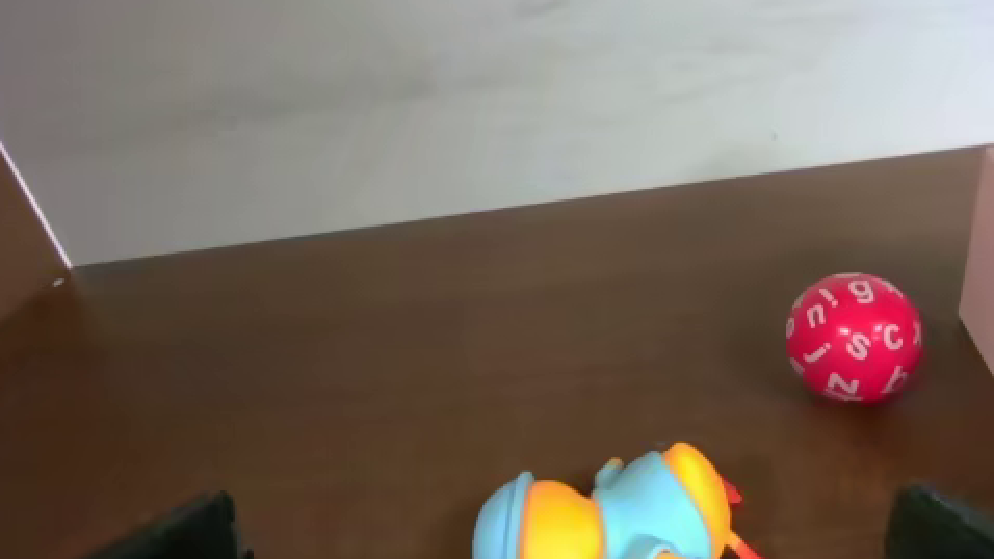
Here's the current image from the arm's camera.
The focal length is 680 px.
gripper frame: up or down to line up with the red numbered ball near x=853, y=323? In the gripper's own frame, pointing straight at the red numbered ball near x=853, y=323 requires the gripper to move down.
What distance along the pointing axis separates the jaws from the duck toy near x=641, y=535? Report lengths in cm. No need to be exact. 11 cm or so.
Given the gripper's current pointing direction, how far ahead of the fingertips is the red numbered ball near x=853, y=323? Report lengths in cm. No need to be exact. 21 cm.
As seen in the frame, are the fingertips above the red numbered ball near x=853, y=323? No.
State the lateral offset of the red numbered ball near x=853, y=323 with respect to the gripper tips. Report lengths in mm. 133 mm to the right, roughly.
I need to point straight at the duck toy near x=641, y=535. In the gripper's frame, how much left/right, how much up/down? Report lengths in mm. To line the gripper up with the duck toy near x=641, y=535 in its own frame, it should move 26 mm to the right and 120 mm down.
